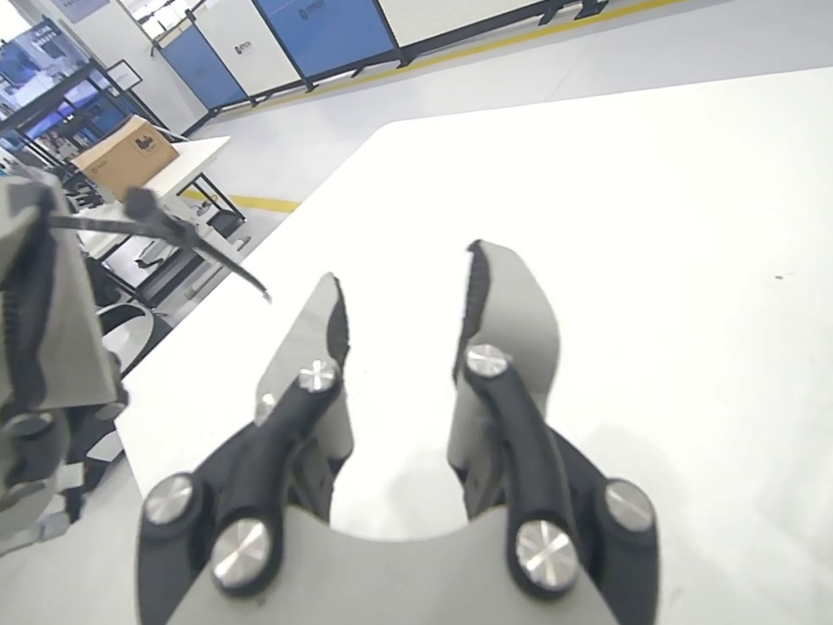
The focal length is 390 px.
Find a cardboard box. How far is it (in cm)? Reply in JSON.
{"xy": [123, 160], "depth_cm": 149.5}
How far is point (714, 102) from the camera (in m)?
0.336
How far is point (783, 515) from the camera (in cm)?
16.5
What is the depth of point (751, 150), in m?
0.287
